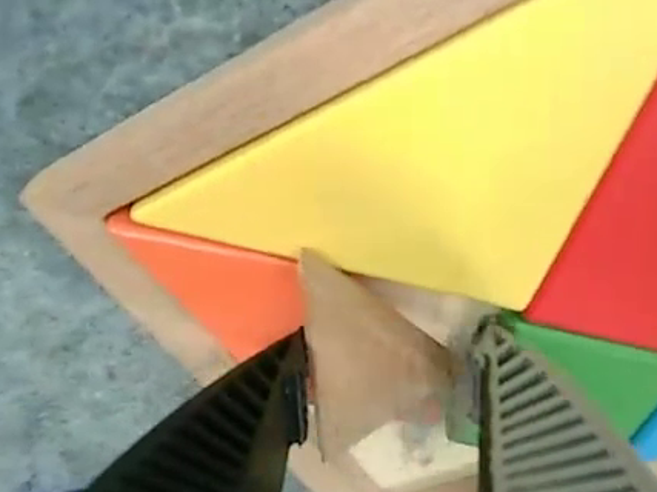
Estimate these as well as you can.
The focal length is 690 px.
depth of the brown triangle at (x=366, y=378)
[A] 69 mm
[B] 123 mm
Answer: B
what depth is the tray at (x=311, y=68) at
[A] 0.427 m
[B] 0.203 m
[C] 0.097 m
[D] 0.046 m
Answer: C
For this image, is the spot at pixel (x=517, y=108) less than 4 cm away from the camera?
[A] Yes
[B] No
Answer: B
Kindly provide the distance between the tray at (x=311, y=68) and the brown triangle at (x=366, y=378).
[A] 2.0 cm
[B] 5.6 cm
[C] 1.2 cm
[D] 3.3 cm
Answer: B
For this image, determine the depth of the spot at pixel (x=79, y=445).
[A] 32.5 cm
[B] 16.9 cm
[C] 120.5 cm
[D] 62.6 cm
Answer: B
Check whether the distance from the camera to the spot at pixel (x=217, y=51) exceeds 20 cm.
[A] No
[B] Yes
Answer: A
